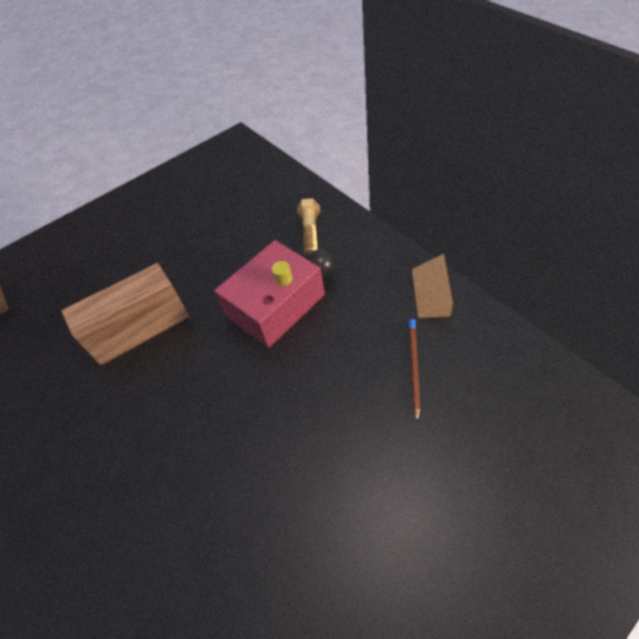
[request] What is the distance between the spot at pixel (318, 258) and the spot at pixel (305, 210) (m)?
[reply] 0.13
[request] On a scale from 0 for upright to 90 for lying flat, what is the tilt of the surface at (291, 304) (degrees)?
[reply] 0
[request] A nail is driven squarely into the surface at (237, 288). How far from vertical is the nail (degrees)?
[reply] 0
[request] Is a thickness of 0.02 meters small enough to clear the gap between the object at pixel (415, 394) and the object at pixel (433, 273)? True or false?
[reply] false
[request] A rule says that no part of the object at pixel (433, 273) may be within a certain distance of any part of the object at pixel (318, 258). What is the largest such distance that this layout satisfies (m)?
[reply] 0.11
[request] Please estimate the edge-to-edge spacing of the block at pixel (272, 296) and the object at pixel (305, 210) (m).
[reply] 0.03
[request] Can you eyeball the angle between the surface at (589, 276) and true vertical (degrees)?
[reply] 0
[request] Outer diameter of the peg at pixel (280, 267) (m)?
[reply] 0.02
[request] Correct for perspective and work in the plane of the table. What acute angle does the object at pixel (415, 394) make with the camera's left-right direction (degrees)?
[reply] 86
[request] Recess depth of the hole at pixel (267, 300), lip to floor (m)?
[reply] 0.01
